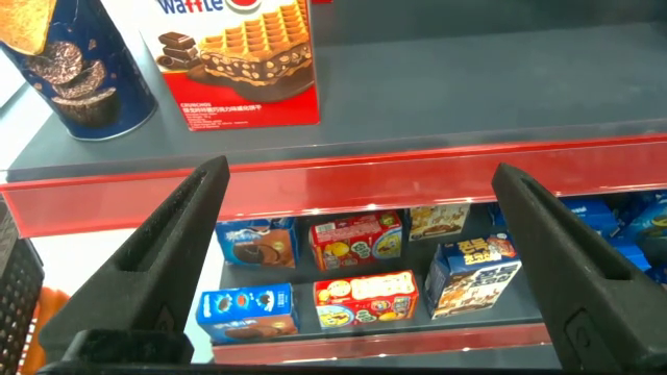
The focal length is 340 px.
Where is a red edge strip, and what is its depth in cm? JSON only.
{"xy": [522, 334], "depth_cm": 55.8}
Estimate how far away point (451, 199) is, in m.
0.240
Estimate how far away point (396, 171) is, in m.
0.227
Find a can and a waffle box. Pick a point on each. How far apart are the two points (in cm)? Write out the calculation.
Can: pixel (64, 45), depth ~ 19.1 cm
Waffle box: pixel (230, 47), depth ~ 19.3 cm
Gap in the image plane ~ 9.6 cm
Depth gap = 19.3 - 19.1 = 0.2 cm
Straight-line distance = sqrt(gap in the image plane**2 + depth gap**2) = sqrt(9.6**2 + 0.2**2) = 9.6 cm
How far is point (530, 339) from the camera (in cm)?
56.5
